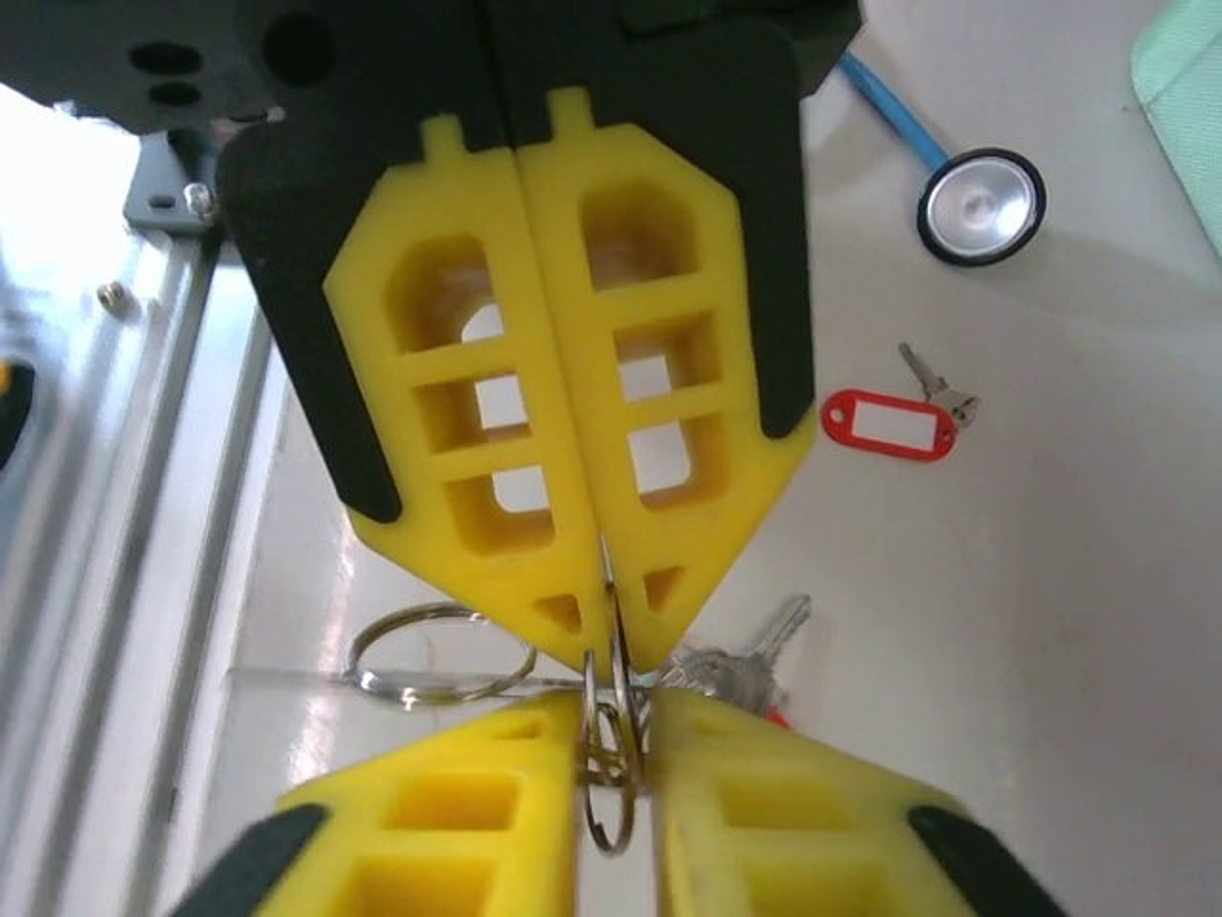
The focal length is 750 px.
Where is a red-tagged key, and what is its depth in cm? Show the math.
Pixel: (871, 421)
Opposite edges: (883, 452), (893, 398)
Span in pixels = sqrt((893 - 883)**2 + (452 - 398)**2) = 55 px
True span ~ 2.1 cm
Depth = focal length * true span / span in pixels = 750 * 2.1 / 55 = 28.6 cm
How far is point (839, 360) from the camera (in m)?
0.290
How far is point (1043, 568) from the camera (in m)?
0.266
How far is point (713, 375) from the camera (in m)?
0.080
